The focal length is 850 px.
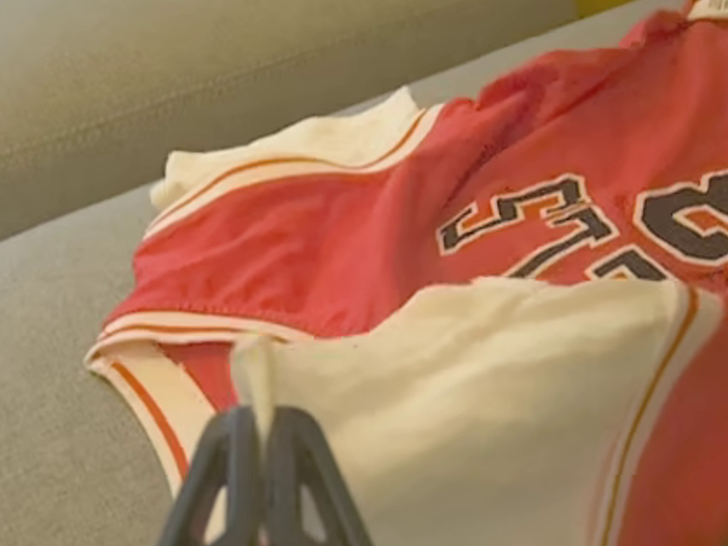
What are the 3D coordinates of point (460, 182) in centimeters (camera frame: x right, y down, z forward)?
(3.7, -3.4, 34.3)

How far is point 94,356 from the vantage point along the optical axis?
0.29 meters

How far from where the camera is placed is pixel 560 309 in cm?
17.8

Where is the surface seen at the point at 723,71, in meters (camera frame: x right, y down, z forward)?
(0.158, -0.088, 0.407)

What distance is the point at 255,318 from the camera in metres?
0.29

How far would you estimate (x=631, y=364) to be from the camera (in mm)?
174

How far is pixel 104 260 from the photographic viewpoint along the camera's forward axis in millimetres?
356

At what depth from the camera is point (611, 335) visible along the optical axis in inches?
6.83

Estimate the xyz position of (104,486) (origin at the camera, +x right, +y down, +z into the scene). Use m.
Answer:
(-0.079, 0.065, 0.249)

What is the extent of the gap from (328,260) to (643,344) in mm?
158

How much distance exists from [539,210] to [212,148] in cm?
30.5

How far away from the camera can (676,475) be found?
230 millimetres

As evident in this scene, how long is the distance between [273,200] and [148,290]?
63 mm

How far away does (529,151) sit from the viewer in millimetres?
355

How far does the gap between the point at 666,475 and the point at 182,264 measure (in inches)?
7.12

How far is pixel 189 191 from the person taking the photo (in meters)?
0.36
